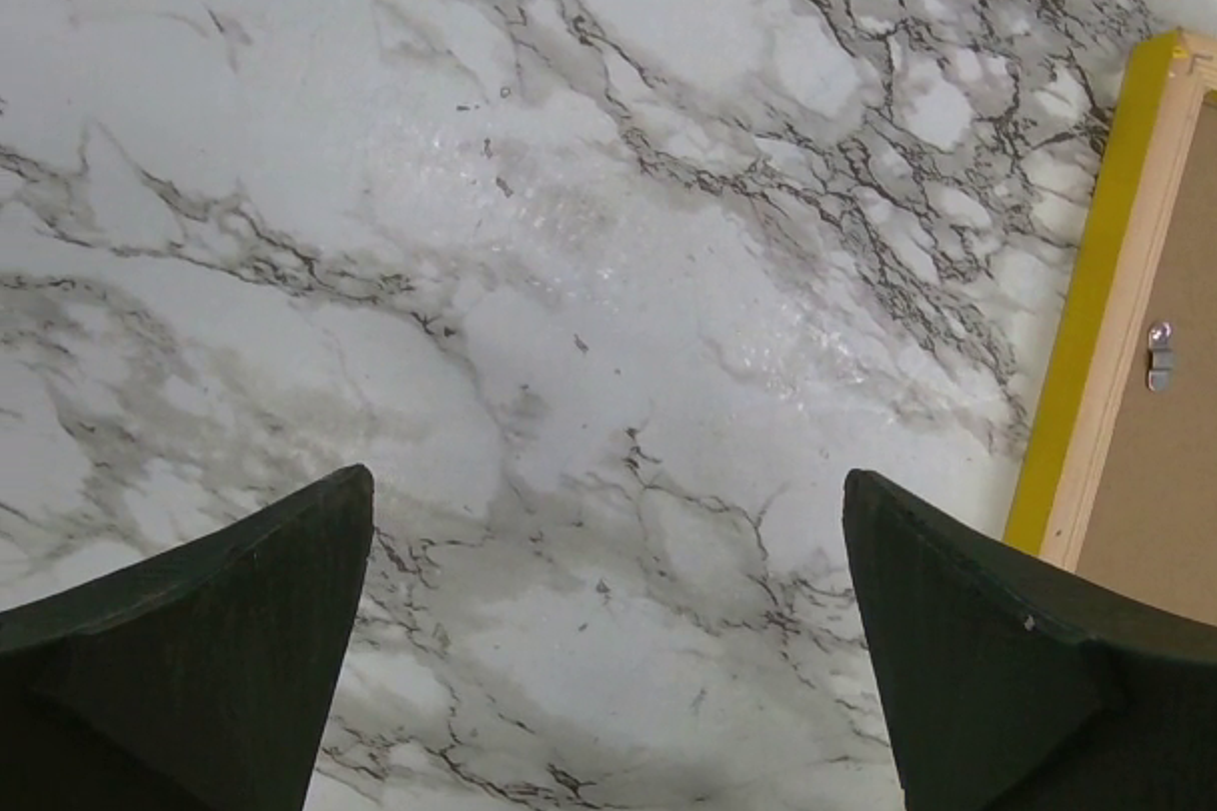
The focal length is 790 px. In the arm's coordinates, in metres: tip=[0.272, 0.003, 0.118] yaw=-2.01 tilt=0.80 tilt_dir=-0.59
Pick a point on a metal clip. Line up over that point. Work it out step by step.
Metal clip: pixel (1159, 337)
Where the gripper would land: (573, 417)
Error right in the picture ≈ 0.203 m
Error up in the picture ≈ 0.026 m
Picture right, in the arm's axes = (cos(yaw), sin(yaw)) = (cos(-2.01), sin(-2.01)) = (-0.425, -0.905)
Picture up, in the arm's axes = (-sin(yaw), cos(yaw)) = (0.905, -0.425)
Move = error right · picture right + error up · picture up = 0.203 · (-0.425, -0.905) + 0.026 · (0.905, -0.425) = (-0.063, -0.195) m
Target = tip + move = (0.272, 0.003) + (-0.063, -0.195) = (0.209, -0.192) m
Distance to move = √((-0.063)² + (-0.195)²) = 0.205 m
Lined up already (within 0.02 m)? 0.205 ≥ 0.02, so no
